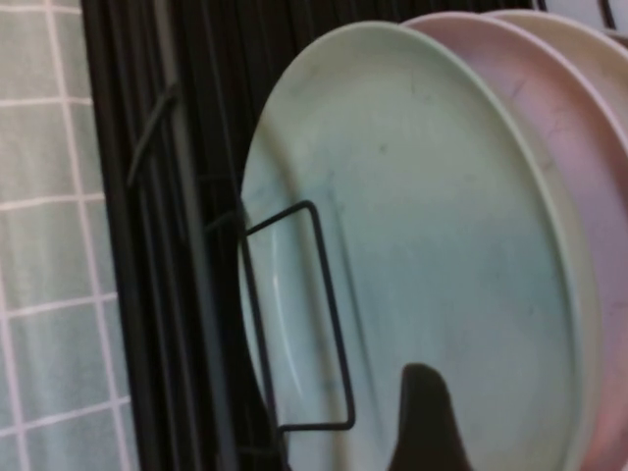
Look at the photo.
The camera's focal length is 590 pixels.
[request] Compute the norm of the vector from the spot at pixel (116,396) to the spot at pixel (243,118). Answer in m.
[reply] 0.168 m
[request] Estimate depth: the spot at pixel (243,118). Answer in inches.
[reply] 13.1 in
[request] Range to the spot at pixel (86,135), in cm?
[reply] 34.6 cm
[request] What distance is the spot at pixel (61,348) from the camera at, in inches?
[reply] 12.5 in
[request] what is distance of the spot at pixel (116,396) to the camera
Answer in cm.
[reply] 32.3 cm
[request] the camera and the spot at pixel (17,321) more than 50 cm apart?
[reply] nope
